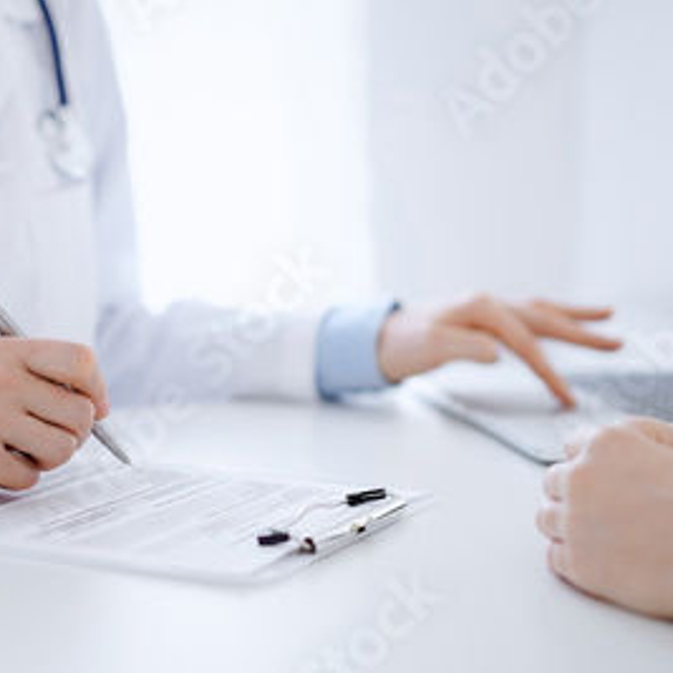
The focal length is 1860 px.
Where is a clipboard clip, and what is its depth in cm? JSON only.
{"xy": [341, 530], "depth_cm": 81.1}
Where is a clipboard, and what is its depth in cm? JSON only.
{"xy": [119, 520], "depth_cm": 83.9}
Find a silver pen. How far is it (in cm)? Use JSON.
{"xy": [13, 328], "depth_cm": 92.9}
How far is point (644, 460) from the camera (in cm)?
76.3
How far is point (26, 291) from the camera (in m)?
1.179
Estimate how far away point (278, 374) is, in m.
1.175
